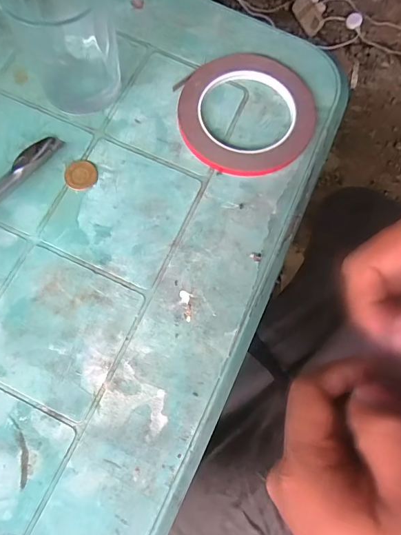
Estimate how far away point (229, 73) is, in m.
0.324
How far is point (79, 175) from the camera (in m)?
0.315
